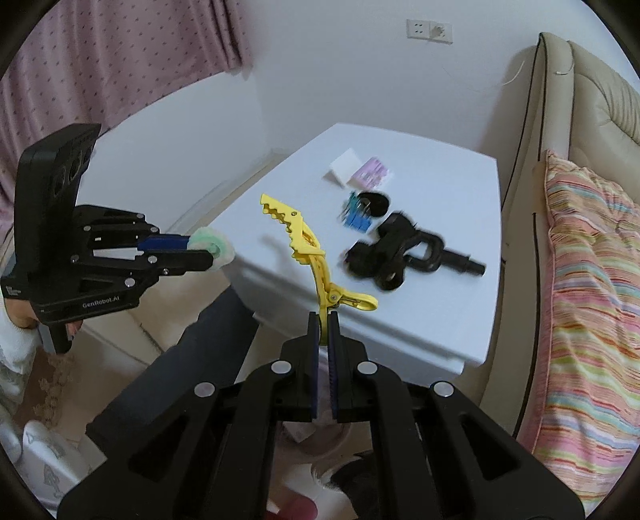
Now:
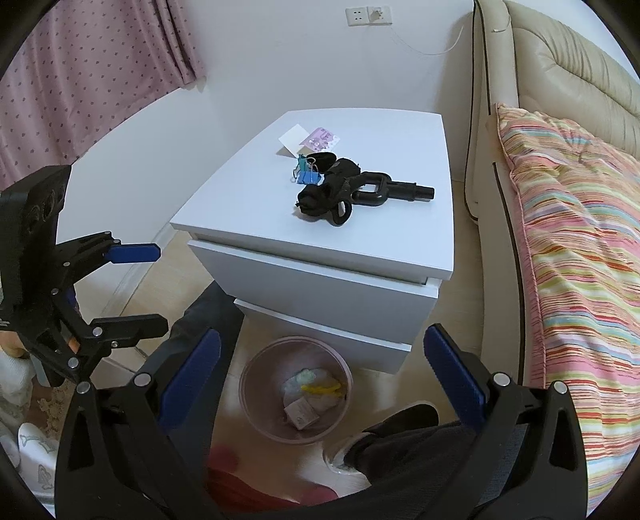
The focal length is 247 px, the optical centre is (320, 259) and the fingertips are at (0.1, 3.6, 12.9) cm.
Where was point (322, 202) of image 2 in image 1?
[374, 267]
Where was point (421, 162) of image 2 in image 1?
[474, 223]
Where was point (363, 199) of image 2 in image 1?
[414, 265]
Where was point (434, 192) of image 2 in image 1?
[484, 270]
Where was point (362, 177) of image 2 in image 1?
[417, 239]
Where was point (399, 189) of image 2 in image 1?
[452, 260]
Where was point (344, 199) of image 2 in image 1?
[397, 269]
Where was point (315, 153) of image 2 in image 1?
[367, 193]
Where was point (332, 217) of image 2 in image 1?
[380, 280]
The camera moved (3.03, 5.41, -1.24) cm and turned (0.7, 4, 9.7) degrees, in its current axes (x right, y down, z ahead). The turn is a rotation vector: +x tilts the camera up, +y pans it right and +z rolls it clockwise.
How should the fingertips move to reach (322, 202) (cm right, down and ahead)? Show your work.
Same point in image 1: (374, 267)
Lens distortion: small
Corrected for the turn = (374, 267) rotated by (-0.7, -4, -9.7) degrees = (357, 262)
Parallax in y = 262 - 202 = 60 px
Pixels from centre = 262 - 259 = 3 px
Depth = (focal length * move down - pixels from centre * move ahead) / parallax = (247 * 5.41 - 3 * (-1.24)) / 60 = (1336.27 - (-3.72)) / 60 = 1339.99 / 60 = 22.3 cm
Right of the camera = (x - centre x) * depth / focal length = (322 - 320) * 22.3 / 247 = 0.2 cm
Down from the camera = (y - centre y) * depth / focal length = (202 - 259) * 22.3 / 247 = -5.1 cm
Offset = (right, down, depth) - fingertips = (0.2, -5.1, 22.3) - (0.1, 3.6, 12.9) = (0.1, -8.7, 9.4) cm
Between the fingers? no
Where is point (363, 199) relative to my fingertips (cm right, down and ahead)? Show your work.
Same point in image 1: (414, 265)
Lens distortion: small
Corrected for the turn = (414, 265) rotated by (-0.7, -4, -9.7) degrees = (395, 254)
Parallax in y = 254 - 199 = 55 px
Pixels from centre = 254 - 259 = -5 px
Depth = (focal length * move down - pixels from centre * move ahead) / parallax = (247 * 5.41 - (-5) * (-1.24)) / 55 = (1336.27 - 6.2) / 55 = 1330.07 / 55 = 24.2 cm
Right of the camera: about 4.4 cm
Down from the camera: about -6.1 cm
Offset = (right, down, depth) - fingertips = (4.4, -6.1, 24.2) - (0.1, 3.6, 12.9) = (4.3, -9.7, 11.3) cm
Between the fingers? no
